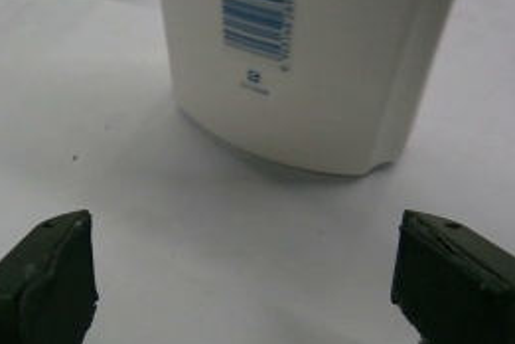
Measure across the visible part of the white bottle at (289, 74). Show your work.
Physical size ≈ 9.1 cm
Edges: (172, 74), (425, 74)
Apparent size = 425 − 172 = 253 px
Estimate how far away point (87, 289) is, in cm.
8.9
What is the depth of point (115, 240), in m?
0.160
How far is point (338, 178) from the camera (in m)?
0.166
